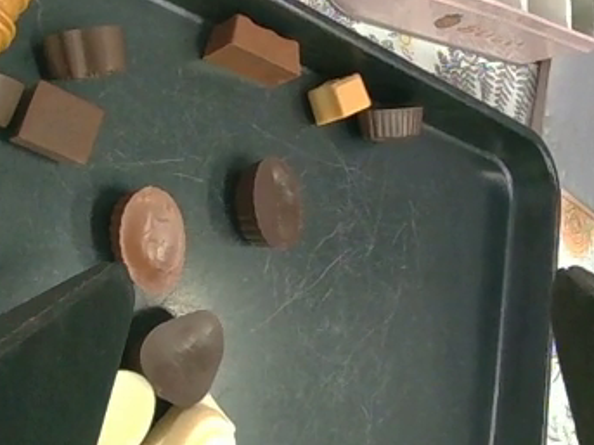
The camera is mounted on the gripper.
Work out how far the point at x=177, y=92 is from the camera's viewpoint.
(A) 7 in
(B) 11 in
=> (B)
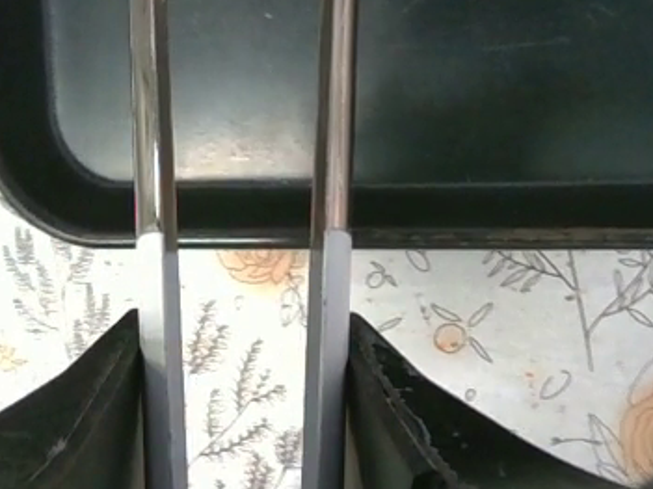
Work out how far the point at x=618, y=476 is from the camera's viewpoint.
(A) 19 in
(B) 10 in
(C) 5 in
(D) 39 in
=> (B)
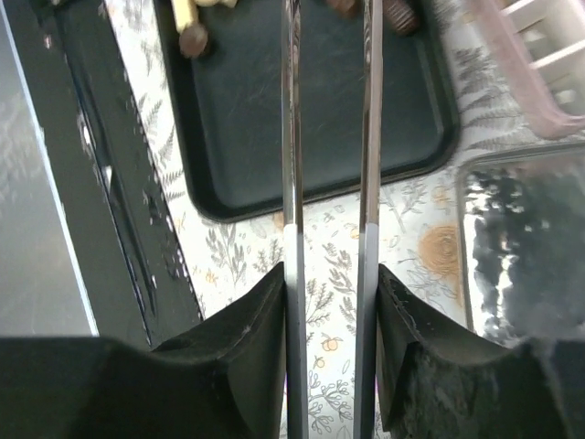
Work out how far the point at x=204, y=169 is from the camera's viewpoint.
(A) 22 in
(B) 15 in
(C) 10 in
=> (B)
